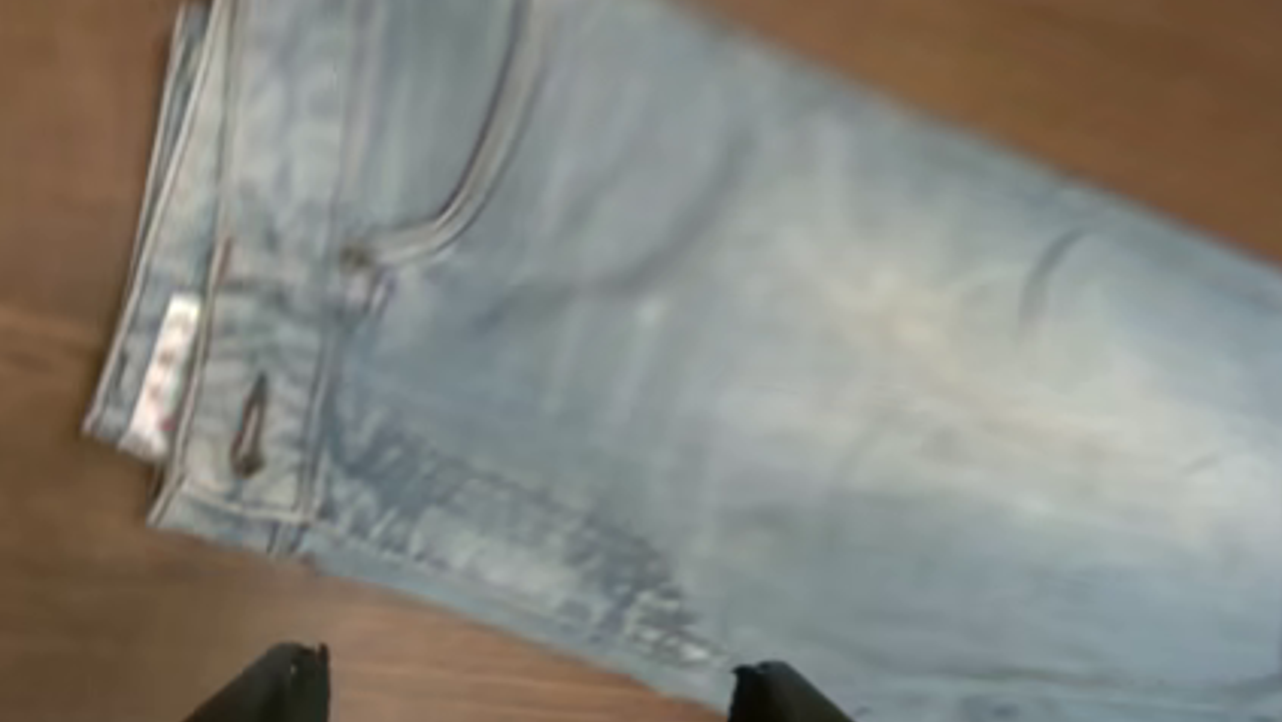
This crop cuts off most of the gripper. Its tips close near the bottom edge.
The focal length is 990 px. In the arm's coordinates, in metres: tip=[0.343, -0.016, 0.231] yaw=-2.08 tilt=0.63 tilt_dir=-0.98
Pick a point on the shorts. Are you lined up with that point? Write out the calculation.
Shorts: at (631, 347)
Where the gripper would land if lowered straight down: (300, 516)
Gap right in the image ≈ 0.119 m
Gap up in the image ≈ 0.060 m
Image right, in the arm's axes = (cos(yaw), sin(yaw)) = (cos(-2.08), sin(-2.08)) = (-0.487, -0.873)
Image up, in the arm's axes = (-sin(yaw), cos(yaw)) = (0.873, -0.487)
Move = gap right · image right + gap up · image up = 0.119 · (-0.487, -0.873) + 0.060 · (0.873, -0.487) = (-0.006, -0.133) m
New position = tip + move = (0.343, -0.016) + (-0.006, -0.133) = (0.337, -0.149) m
Distance to move = √((-0.006)² + (-0.133)²) = 0.133 m
Lined up (within 0.02 m)? 0.133 ≥ 0.02, so no
